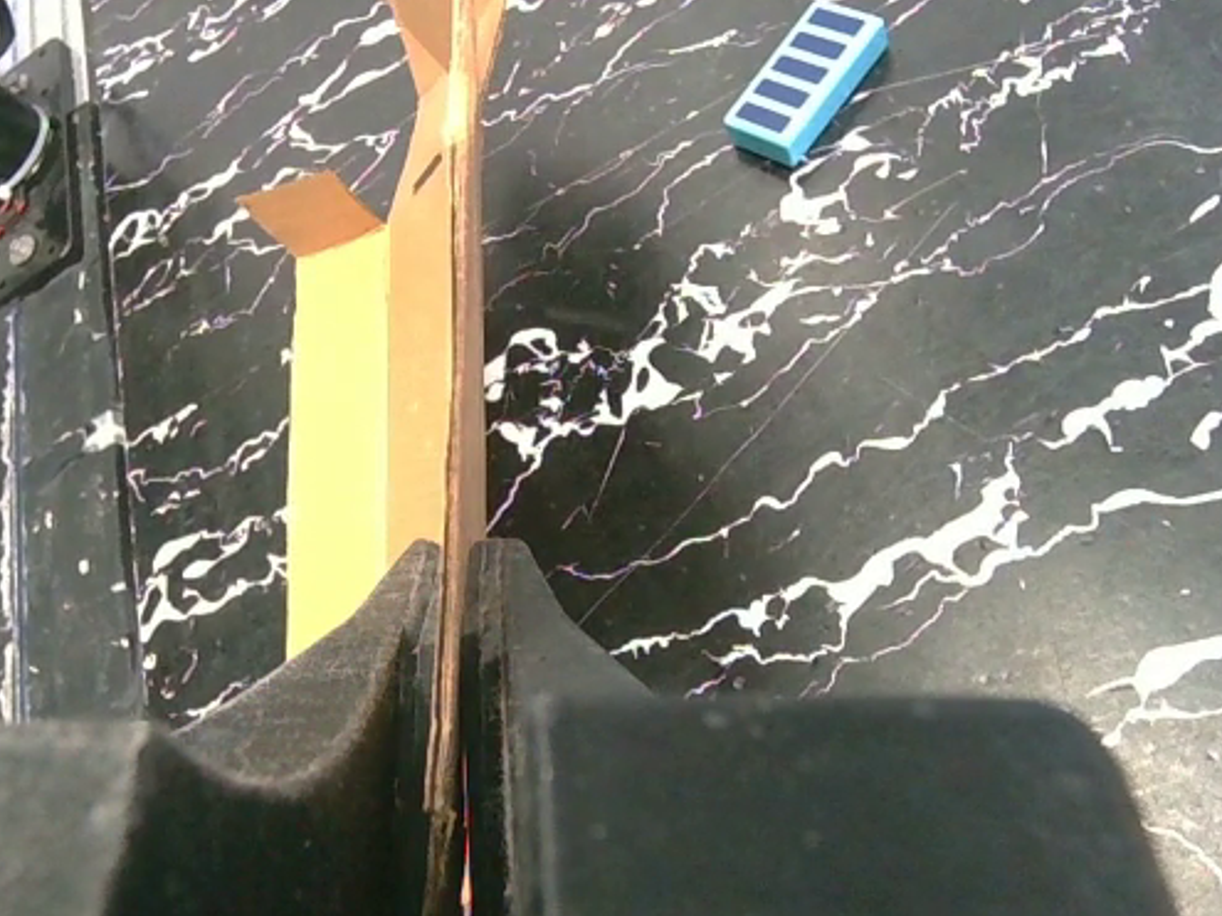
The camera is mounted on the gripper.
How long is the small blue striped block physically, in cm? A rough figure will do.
6

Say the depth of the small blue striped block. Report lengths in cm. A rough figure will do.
34

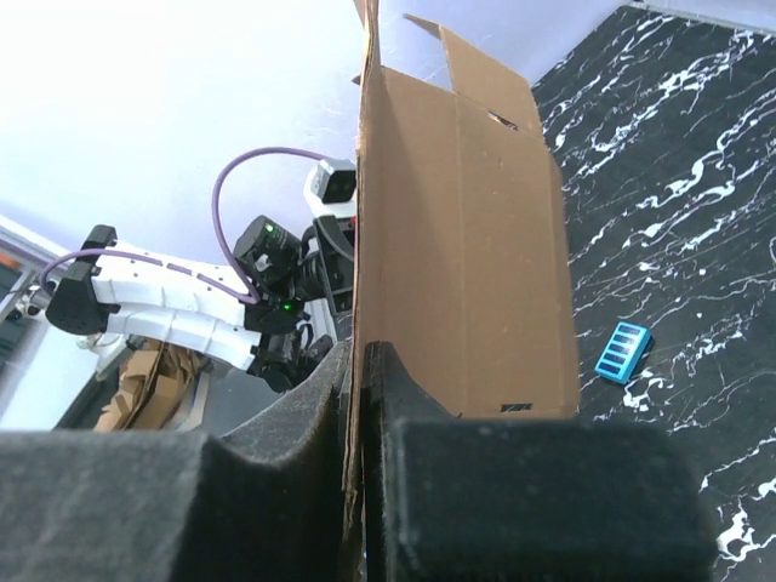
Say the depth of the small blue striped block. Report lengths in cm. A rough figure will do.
47

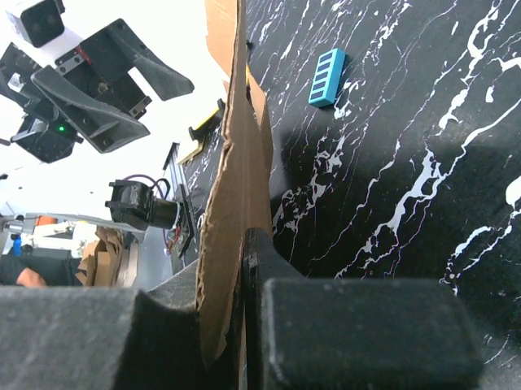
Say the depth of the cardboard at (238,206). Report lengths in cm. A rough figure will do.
10

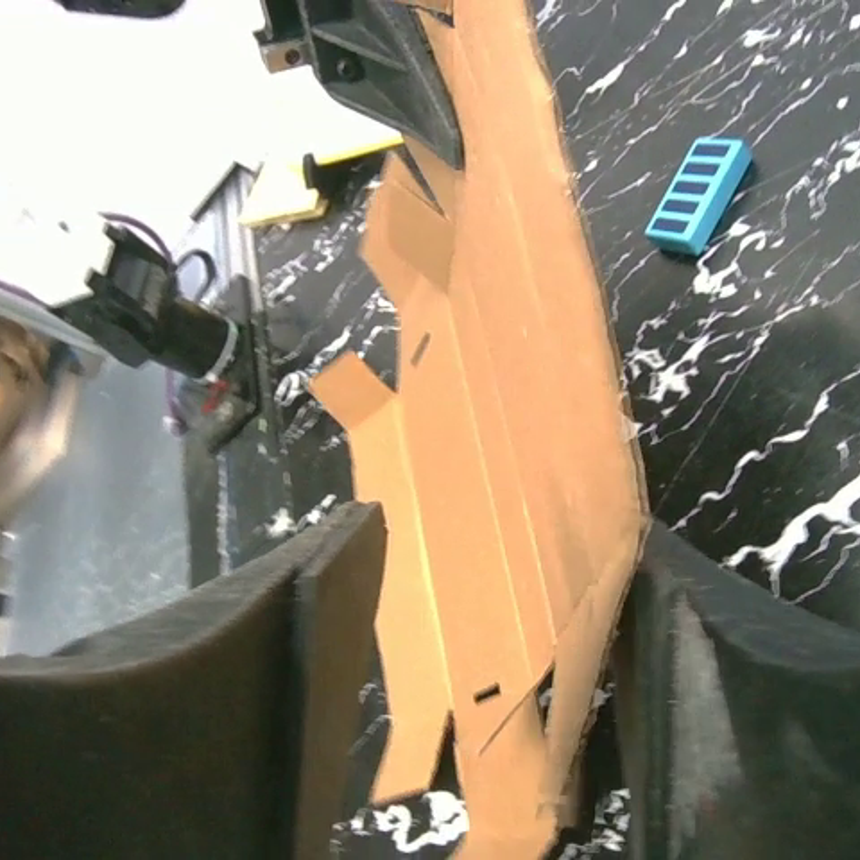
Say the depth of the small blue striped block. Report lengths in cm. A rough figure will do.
34

